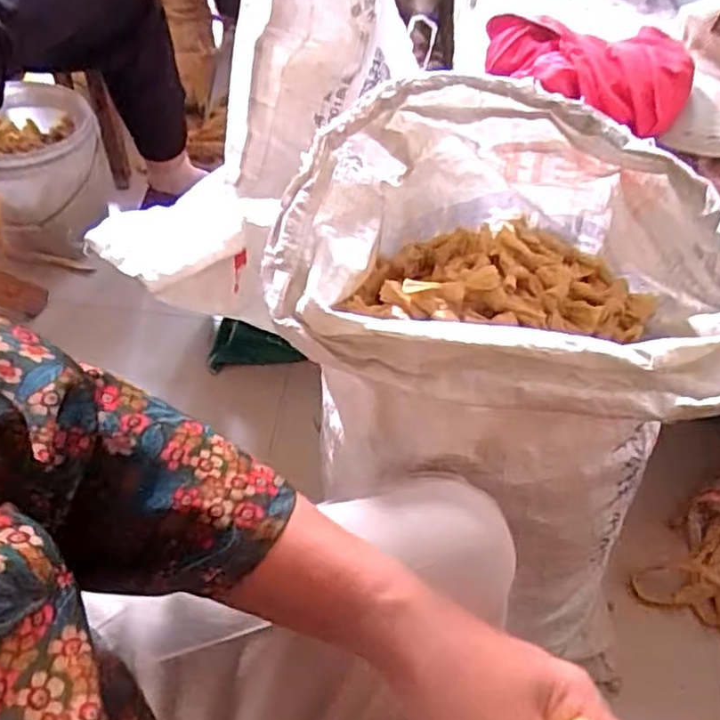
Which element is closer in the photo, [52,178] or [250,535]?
[250,535]

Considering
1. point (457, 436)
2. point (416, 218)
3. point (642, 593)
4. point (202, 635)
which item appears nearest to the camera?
point (202, 635)

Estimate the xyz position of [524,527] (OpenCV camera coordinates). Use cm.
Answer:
(14.4, 14.6, 57.8)

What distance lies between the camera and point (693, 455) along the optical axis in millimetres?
1145

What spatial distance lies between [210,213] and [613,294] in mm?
440

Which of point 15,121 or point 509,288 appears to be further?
point 15,121

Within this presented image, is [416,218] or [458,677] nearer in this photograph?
[458,677]

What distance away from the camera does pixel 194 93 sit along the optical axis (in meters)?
1.591

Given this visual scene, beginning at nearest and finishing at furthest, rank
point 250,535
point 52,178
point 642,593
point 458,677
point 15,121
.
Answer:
1. point 458,677
2. point 250,535
3. point 642,593
4. point 52,178
5. point 15,121

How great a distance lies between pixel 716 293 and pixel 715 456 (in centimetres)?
71.0

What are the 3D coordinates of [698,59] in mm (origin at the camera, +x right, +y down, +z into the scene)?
(412, -366, 813)

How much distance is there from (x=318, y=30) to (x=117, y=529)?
0.584 m

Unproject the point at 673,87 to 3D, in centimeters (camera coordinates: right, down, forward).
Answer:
(36.0, -31.2, 76.6)

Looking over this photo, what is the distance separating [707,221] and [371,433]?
30.2 centimetres

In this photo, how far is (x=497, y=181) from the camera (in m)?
0.689

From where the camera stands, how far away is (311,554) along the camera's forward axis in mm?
318

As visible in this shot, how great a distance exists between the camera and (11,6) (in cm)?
82.5

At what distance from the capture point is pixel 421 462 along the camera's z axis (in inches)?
20.61

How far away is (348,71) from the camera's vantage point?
0.725 m

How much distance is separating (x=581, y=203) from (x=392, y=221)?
0.606 ft

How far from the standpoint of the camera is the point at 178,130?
1.196 meters

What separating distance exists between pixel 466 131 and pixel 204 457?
1.273 ft

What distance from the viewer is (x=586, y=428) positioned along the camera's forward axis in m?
0.510
